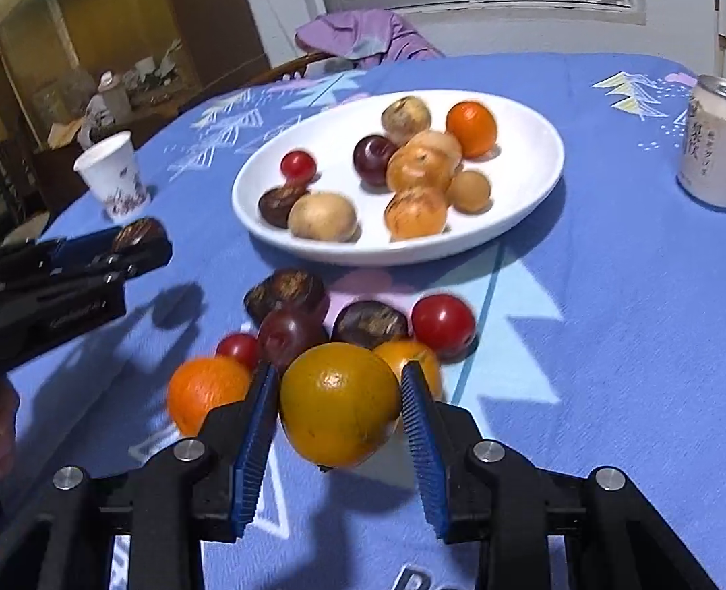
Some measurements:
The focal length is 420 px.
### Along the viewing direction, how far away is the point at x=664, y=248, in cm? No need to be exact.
22 cm

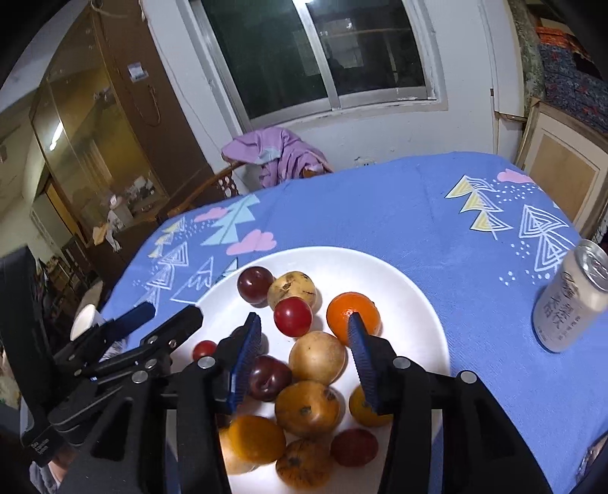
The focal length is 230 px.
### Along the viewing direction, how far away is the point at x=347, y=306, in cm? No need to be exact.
17 cm

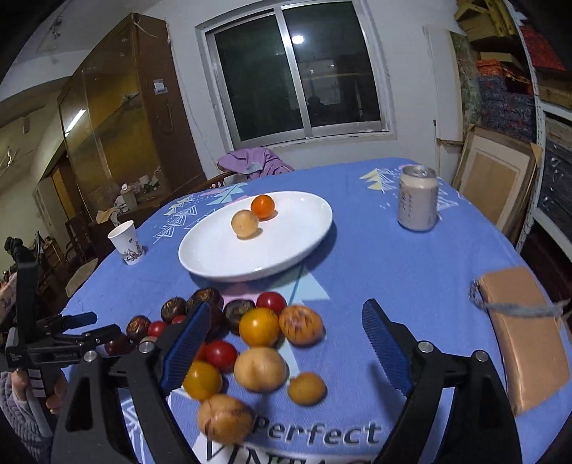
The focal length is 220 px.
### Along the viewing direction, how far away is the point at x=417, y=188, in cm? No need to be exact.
26 cm

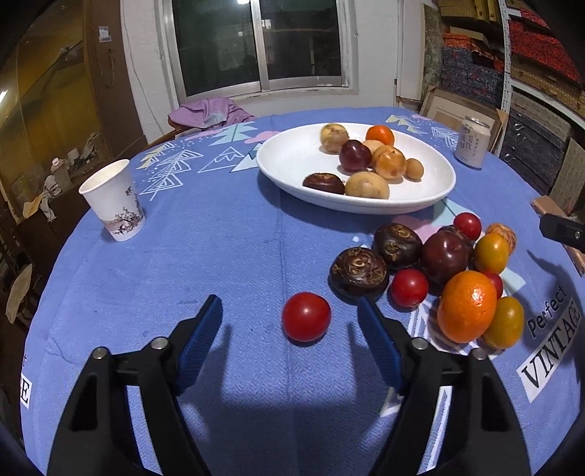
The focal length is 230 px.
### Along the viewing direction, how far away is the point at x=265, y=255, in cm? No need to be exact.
19 cm

